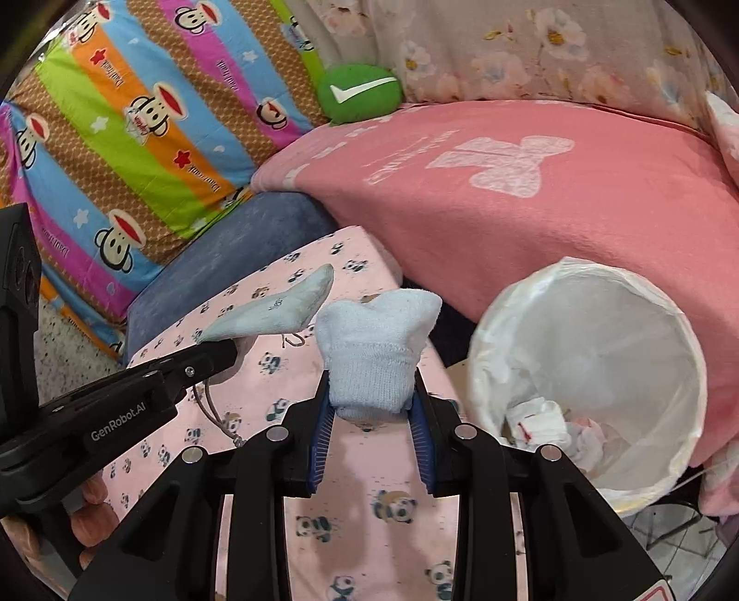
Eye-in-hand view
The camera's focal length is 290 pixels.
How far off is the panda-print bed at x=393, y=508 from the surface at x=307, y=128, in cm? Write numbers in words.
one hundred twenty-five centimetres

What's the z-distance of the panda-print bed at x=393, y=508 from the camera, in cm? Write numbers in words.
eighteen centimetres

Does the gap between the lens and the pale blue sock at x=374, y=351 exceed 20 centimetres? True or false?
false

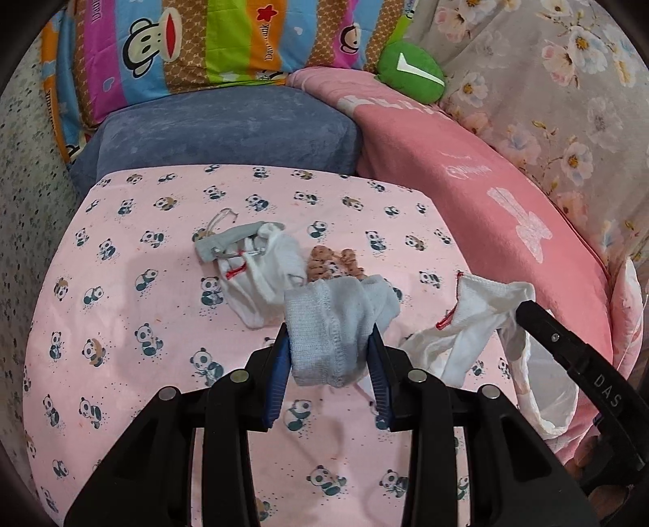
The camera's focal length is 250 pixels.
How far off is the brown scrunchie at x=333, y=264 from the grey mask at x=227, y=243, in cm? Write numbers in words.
twelve centimetres

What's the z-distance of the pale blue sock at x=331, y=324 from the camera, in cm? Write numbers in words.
eleven centimetres

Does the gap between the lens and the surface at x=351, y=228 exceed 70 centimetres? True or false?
false

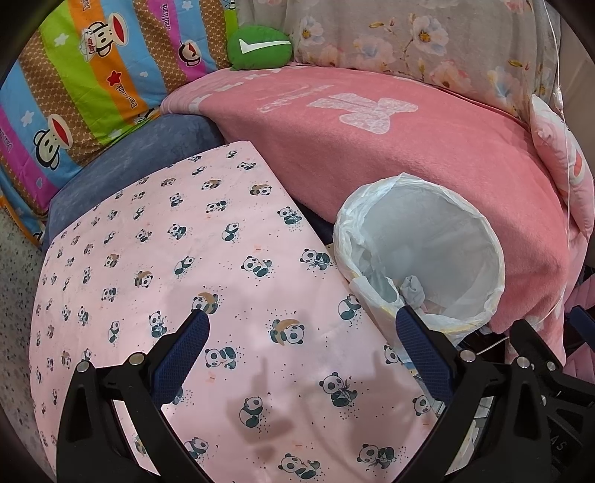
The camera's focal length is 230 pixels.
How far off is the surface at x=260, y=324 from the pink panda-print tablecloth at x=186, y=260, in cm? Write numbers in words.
fourteen centimetres

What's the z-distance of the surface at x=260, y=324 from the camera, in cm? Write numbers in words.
twenty-two centimetres

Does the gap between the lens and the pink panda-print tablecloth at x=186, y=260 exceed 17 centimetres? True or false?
true

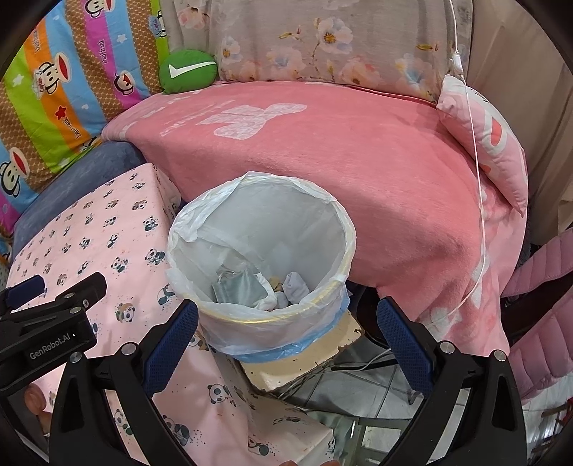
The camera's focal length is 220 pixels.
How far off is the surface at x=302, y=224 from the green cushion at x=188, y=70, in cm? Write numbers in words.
one hundred sixteen centimetres

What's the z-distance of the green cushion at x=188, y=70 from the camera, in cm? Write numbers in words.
eighty-five centimetres

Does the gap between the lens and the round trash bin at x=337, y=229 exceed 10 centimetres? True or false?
true

